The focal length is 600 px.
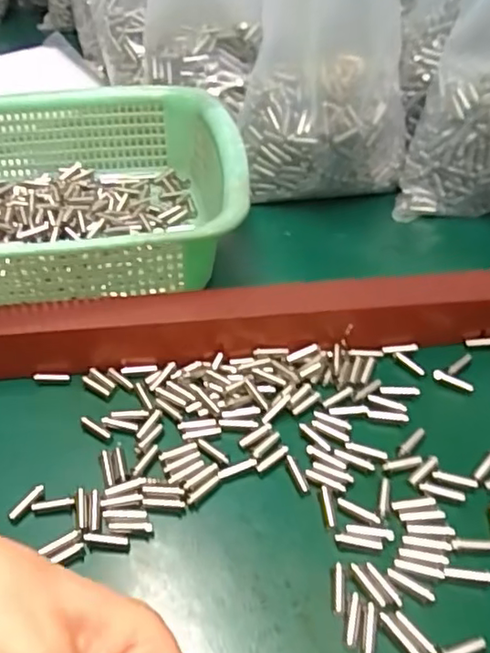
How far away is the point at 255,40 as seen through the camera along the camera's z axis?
49.8 cm

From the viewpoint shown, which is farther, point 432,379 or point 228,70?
point 228,70

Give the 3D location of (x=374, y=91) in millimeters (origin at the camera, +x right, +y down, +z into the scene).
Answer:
(96, -175, 456)

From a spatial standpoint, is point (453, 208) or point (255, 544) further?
point (453, 208)

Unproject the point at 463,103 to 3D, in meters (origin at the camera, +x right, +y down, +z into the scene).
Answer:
(0.152, -0.156, 0.430)

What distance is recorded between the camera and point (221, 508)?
0.983ft

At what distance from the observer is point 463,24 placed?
0.444 m

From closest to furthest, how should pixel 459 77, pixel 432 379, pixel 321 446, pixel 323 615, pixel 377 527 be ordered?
pixel 323 615, pixel 377 527, pixel 321 446, pixel 432 379, pixel 459 77

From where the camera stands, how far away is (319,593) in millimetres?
267

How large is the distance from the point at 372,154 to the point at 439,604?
31.8cm

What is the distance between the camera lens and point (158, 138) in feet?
1.652

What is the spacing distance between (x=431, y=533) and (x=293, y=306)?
0.140 m

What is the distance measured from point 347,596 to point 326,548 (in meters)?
0.024

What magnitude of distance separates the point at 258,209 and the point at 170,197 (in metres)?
0.073

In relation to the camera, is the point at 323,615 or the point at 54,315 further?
the point at 54,315

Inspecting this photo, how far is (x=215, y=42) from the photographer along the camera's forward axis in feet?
1.674

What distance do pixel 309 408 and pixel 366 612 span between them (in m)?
0.113

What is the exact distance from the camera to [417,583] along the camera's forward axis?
0.884ft

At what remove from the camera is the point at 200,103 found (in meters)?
0.471

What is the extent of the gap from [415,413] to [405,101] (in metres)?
0.305

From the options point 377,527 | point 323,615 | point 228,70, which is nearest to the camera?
point 323,615

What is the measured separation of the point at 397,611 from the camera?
0.854 feet

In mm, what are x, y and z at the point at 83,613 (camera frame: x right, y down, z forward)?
(-55, 97, 202)
